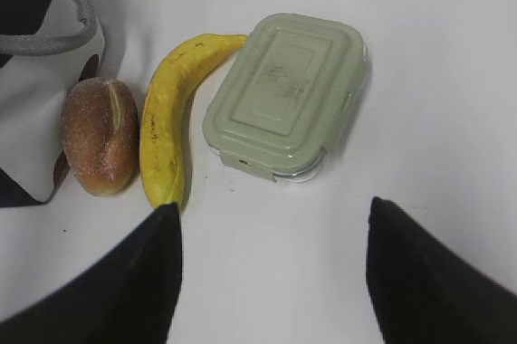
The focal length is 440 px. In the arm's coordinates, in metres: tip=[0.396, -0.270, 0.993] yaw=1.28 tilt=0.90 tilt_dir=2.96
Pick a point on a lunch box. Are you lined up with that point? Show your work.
Lunch box: pixel (284, 99)
Going straight down, the gripper lands at: (313, 313)
Error right in the picture ~ -0.011 m
Error up in the picture ~ 0.150 m
Picture right, in the arm's axes = (cos(yaw), sin(yaw)) = (cos(1.28), sin(1.28)) = (0.287, 0.958)
Picture up, in the arm's axes = (-sin(yaw), cos(yaw)) = (-0.958, 0.287)
Move = error right * picture right + error up * picture up = -0.011 * (0.287, 0.958) + 0.150 * (-0.958, 0.287) = (-0.147, 0.033) m
Goal = tip + move = (0.396, -0.270) + (-0.147, 0.033) = (0.249, -0.237) m
Length of the move = sqrt((-0.147)**2 + 0.033**2) = 0.151 m
Lined up (within 0.02 m)? 0.151 >= 0.02, so no
